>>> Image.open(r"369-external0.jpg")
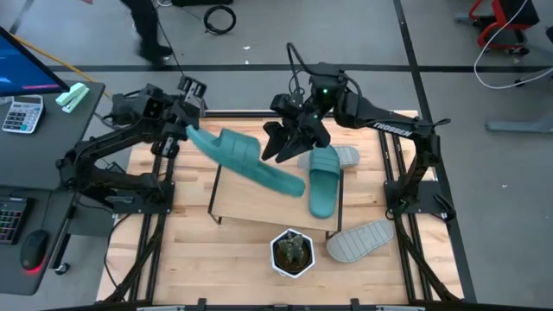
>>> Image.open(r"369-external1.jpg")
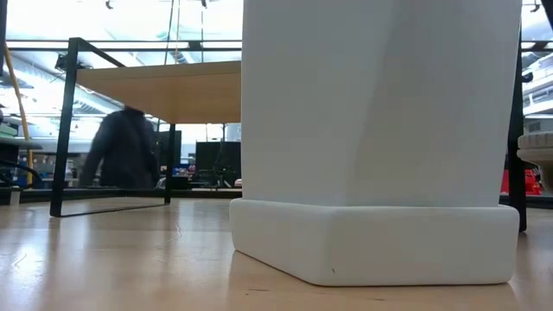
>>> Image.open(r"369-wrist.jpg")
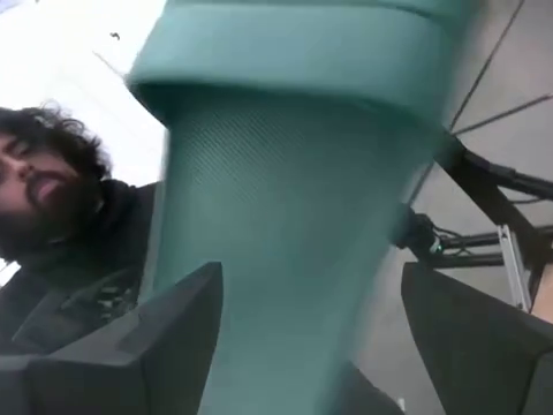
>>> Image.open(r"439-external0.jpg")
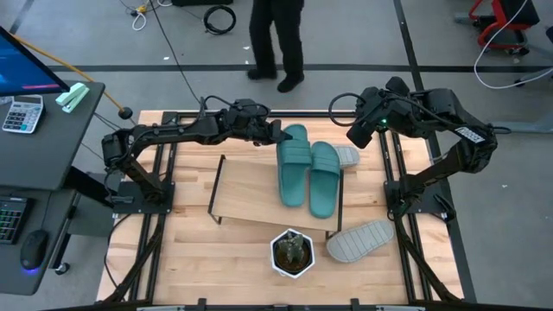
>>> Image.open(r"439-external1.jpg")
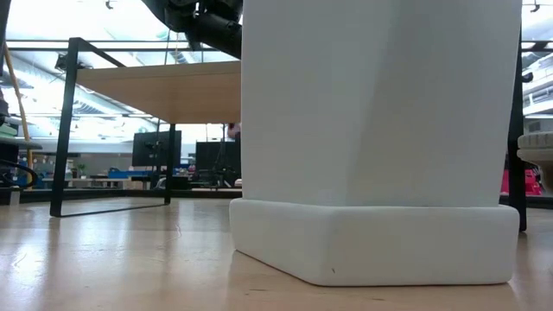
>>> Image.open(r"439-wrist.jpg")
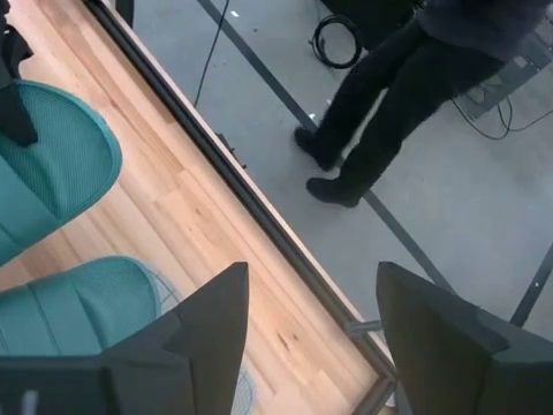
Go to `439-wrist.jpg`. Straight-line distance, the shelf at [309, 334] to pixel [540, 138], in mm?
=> 3037 millimetres
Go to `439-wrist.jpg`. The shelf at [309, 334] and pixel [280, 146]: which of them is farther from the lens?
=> Pixel [280, 146]
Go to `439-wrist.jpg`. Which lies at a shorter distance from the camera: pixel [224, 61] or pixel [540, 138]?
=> Pixel [224, 61]
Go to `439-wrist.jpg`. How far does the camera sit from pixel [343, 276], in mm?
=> 1590 millimetres
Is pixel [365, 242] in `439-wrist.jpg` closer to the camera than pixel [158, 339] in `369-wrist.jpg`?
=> No
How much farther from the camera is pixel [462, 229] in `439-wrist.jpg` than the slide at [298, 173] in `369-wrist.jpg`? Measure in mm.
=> 1868 millimetres
